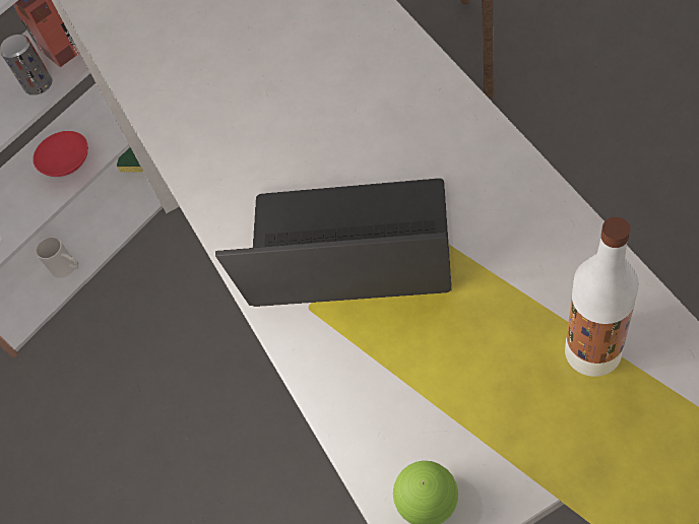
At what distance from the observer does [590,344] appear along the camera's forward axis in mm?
1162

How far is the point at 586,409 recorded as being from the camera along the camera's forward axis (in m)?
1.210

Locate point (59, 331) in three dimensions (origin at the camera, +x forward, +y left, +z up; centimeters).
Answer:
(229.3, 72.9, -17.5)

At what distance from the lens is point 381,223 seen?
1.403 metres

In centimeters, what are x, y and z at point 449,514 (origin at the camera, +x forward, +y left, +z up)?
(111.8, -12.3, -31.1)

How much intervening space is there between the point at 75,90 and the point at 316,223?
5.251 feet

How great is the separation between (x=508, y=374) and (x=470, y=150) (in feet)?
1.309

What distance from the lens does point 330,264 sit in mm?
1228

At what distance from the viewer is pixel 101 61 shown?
5.595 ft

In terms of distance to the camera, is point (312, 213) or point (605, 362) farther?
point (312, 213)

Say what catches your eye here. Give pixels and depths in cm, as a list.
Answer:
- laptop (347, 259): 121.3 cm
- bottle (601, 304): 107.6 cm

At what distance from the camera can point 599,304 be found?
3.534 ft

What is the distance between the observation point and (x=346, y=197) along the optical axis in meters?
1.440

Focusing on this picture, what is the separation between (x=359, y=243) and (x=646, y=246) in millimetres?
1233

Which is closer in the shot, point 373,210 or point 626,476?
point 626,476

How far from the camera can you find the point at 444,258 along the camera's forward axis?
1218mm

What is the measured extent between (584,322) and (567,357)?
0.135m
